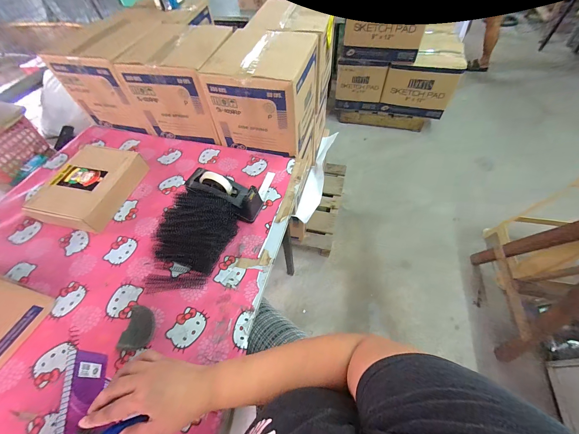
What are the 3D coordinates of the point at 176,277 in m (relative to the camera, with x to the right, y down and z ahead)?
(-0.286, 0.154, 0.622)

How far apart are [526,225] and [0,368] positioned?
1.83m

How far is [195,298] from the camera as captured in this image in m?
0.58

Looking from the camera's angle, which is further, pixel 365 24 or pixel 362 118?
pixel 362 118

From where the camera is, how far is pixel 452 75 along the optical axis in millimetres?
1517

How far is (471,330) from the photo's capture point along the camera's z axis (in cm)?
113.2

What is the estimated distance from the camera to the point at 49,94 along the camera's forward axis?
1475 mm

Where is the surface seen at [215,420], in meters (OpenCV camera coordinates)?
(-0.138, 0.378, 0.453)

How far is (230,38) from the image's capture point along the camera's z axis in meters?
0.79

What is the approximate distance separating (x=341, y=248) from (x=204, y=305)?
3.211 ft

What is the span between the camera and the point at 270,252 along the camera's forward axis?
652 millimetres

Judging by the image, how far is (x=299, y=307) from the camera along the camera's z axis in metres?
1.22

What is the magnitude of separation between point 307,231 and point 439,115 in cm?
128.5

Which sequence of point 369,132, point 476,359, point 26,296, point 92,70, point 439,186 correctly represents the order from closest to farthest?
point 26,296 → point 92,70 → point 476,359 → point 439,186 → point 369,132

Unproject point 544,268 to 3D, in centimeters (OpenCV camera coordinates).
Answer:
(109.2, 22.1, 104.8)

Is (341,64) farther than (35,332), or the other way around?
(341,64)

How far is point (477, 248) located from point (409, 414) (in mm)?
1527

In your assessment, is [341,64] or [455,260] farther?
[341,64]

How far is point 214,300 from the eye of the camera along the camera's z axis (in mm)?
578

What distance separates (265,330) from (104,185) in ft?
2.02

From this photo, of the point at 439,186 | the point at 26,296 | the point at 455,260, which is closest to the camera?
the point at 26,296

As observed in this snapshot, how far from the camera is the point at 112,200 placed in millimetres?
724

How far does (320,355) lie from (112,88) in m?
1.00
